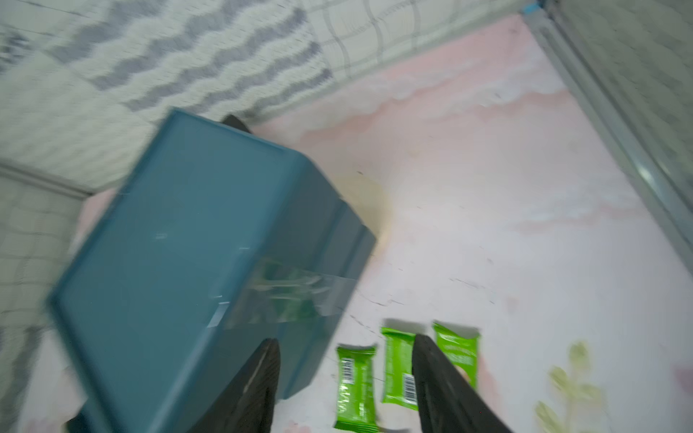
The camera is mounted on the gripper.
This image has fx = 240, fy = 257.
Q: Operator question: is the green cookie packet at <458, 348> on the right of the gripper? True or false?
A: True
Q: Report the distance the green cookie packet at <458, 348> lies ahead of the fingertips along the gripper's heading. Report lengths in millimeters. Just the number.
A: 119
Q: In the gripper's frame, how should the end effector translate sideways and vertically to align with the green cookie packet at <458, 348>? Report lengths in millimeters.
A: 128 to the right, 160 down
